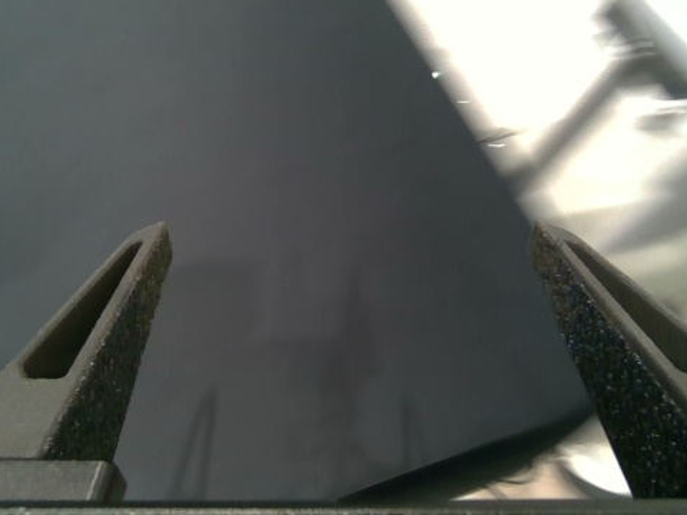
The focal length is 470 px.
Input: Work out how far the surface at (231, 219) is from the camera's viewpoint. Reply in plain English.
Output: I'd estimate 28.7 cm.
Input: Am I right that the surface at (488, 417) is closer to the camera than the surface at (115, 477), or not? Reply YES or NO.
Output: NO
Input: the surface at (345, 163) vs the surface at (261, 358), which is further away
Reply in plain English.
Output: The surface at (345, 163) is the more distant one.
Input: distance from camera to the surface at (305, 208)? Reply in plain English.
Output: 29.6 cm.
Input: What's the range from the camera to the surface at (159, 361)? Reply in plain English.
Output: Its depth is about 23.9 cm.
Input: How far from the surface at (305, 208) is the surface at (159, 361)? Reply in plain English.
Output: Estimated: 12.7 cm.
